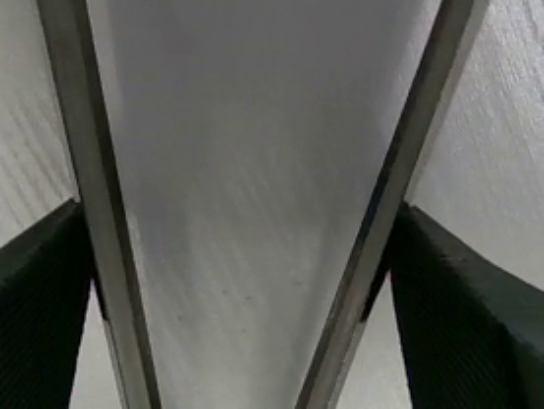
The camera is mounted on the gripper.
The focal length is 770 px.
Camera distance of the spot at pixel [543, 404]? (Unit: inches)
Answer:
3.0
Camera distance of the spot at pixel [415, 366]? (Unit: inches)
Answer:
5.3
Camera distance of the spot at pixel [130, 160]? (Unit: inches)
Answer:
5.8
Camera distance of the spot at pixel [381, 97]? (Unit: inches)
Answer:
5.5
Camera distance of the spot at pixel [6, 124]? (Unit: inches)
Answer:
5.8
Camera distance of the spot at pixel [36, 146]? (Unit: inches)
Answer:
5.8
